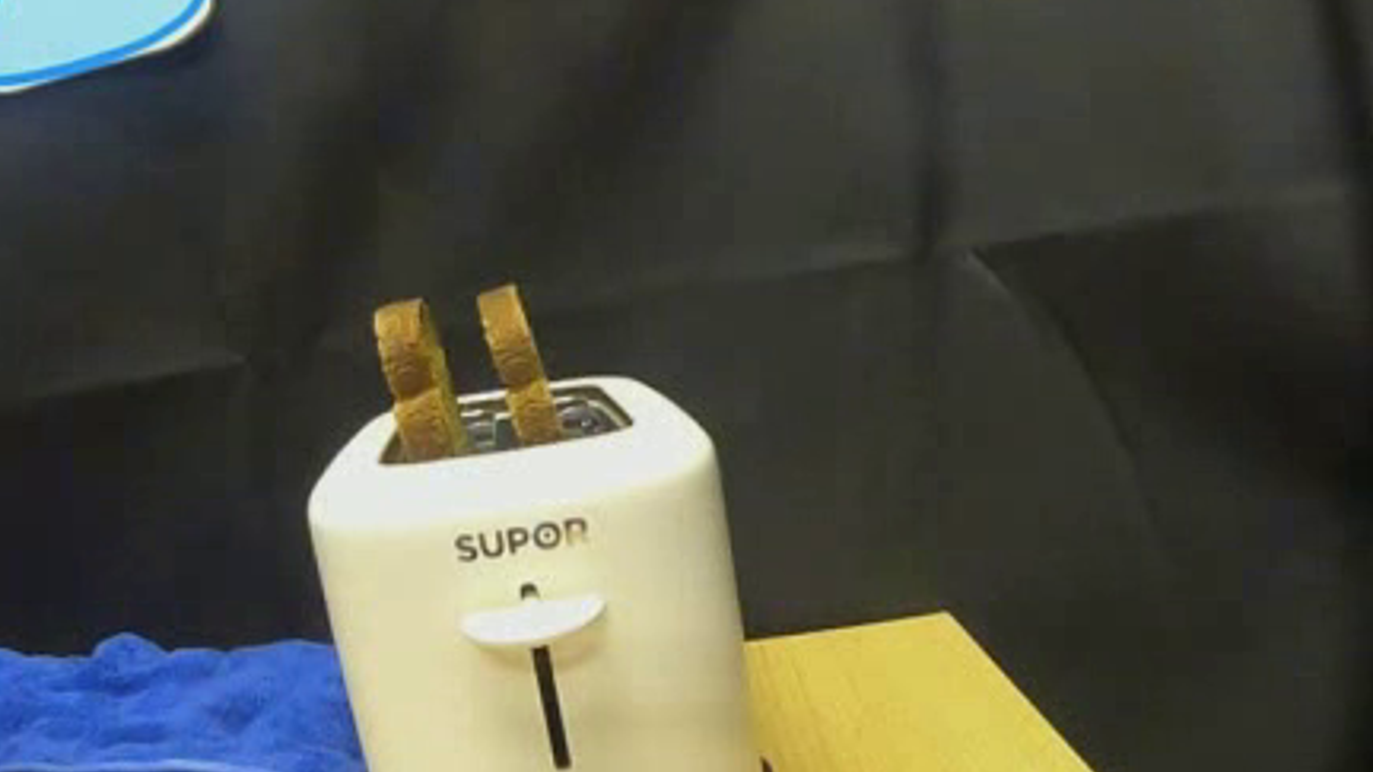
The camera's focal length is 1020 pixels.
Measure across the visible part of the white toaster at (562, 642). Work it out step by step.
Real span ≈ 11.5 cm
Edges: (346, 681), (737, 611)
Span in pixels = √((737 - 346)² + (681 - 611)²) = 397 px
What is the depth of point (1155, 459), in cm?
44.3
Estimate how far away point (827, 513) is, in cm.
50.9
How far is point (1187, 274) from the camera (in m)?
0.416
